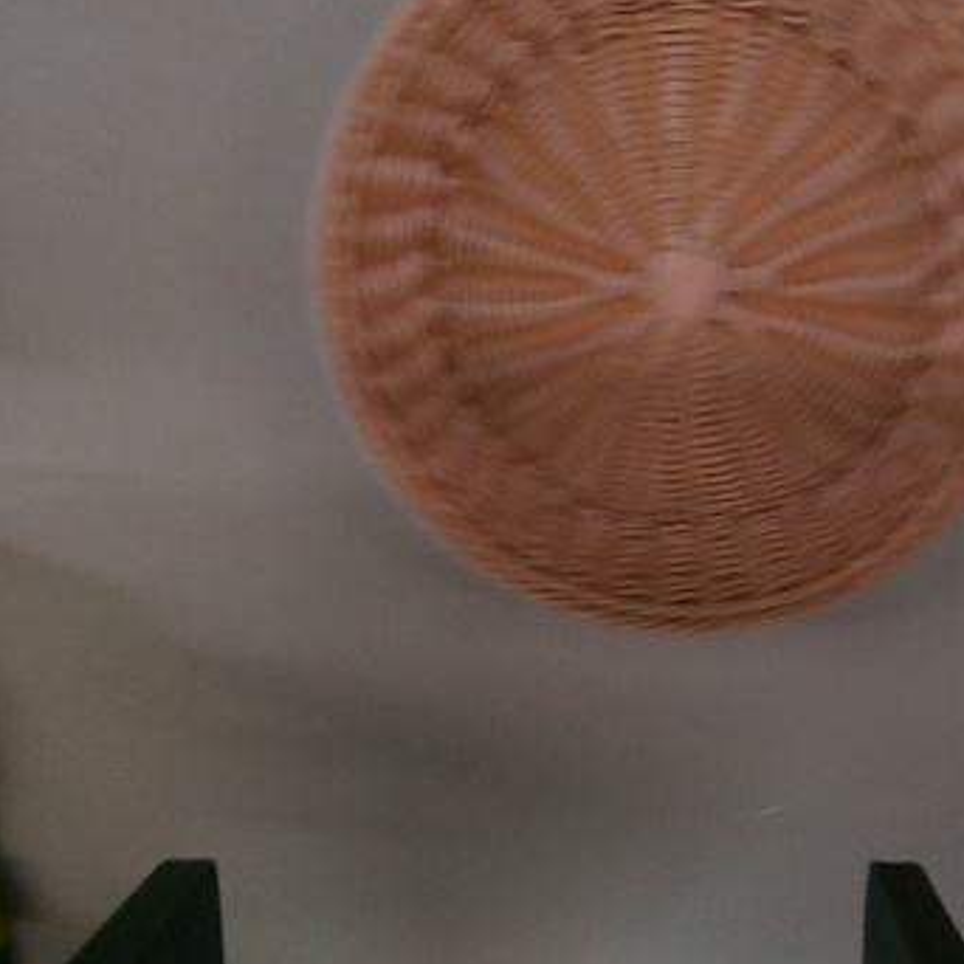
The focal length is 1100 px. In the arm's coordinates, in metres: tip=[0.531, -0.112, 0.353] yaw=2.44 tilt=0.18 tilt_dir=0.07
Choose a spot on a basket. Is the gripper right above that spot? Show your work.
Basket: at (686, 246)
Spot straight below the gripper: (702, 423)
Offset right in the picture ≈ -0.008 m
Offset up in the picture ≈ 0.077 m
Picture right, in the arm's axes = (cos(yaw), sin(yaw)) = (cos(2.44), sin(2.44)) = (-0.764, 0.645)
Picture up, in the arm's axes = (-sin(yaw), cos(yaw)) = (-0.645, -0.764)
Move = offset right * picture right + offset up * picture up = -0.008 * (-0.764, 0.645) + 0.077 * (-0.645, -0.764) = (-0.044, -0.064) m
New position = tip + move = (0.531, -0.112) + (-0.044, -0.064) = (0.487, -0.176) m
Distance to move = sqrt((-0.044)^2 + (-0.064)^2) = 0.078 m
Lined up (within 0.02 m)? 0.078 >= 0.02, so no
